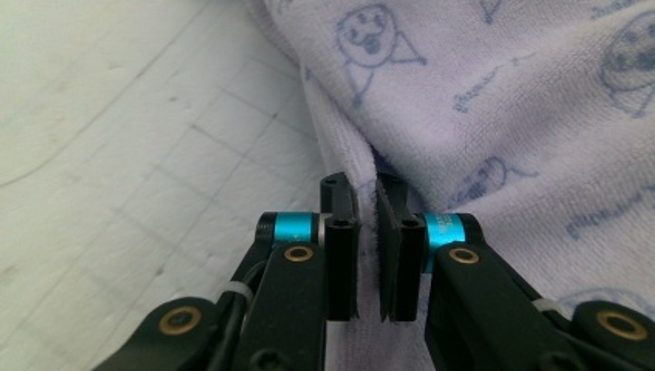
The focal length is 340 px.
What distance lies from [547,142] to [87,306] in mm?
150

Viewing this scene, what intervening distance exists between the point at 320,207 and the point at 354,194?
0.01 m

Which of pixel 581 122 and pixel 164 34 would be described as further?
pixel 164 34

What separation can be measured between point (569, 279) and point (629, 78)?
0.238 ft

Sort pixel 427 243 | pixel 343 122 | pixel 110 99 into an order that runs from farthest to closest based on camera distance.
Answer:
1. pixel 110 99
2. pixel 343 122
3. pixel 427 243

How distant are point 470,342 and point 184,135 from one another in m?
0.11

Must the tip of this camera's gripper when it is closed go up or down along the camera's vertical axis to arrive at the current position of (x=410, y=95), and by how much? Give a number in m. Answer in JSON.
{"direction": "up", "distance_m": 0.034}

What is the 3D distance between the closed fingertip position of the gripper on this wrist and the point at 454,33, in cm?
6.9

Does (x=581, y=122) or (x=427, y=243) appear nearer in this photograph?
(x=427, y=243)

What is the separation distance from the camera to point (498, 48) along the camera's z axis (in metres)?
0.11

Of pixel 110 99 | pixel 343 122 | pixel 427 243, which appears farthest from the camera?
pixel 110 99

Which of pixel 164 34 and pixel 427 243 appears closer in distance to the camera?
pixel 427 243

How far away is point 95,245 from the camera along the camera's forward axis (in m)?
0.11

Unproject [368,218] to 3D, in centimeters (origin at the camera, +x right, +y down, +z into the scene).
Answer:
(1.1, 0.9, 9.4)

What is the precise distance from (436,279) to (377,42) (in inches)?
2.86

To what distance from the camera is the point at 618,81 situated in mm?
111

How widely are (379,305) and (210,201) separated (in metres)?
0.07

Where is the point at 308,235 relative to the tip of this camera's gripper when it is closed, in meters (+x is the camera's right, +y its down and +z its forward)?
(-0.014, 0.005, -0.031)

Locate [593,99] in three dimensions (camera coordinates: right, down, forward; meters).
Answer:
(0.087, -0.028, 0.109)

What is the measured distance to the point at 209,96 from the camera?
0.13 metres

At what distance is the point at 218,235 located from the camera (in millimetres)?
111

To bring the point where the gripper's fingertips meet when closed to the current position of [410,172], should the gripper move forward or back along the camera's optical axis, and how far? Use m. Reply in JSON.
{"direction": "back", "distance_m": 0.017}

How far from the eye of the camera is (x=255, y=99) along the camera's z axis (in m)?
0.13

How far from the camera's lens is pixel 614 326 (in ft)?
0.18

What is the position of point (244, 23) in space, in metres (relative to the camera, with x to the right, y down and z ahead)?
(-0.036, -0.071, 0.146)

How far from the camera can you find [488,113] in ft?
0.33

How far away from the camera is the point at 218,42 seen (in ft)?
0.46
